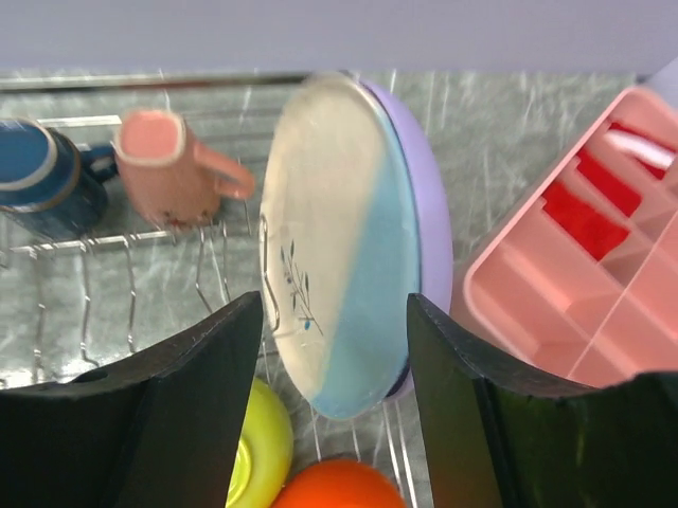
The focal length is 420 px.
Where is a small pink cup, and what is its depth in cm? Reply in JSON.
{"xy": [175, 179], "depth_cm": 27.9}
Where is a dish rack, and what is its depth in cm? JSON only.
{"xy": [90, 301], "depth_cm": 34.0}
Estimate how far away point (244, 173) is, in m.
0.307
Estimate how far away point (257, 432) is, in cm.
26.6
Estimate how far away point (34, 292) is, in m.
0.334
